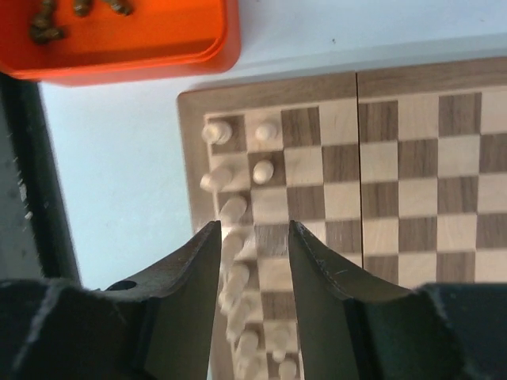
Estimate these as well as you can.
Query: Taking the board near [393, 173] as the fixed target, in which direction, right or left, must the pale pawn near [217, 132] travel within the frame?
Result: right
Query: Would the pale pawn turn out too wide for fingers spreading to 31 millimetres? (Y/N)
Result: N
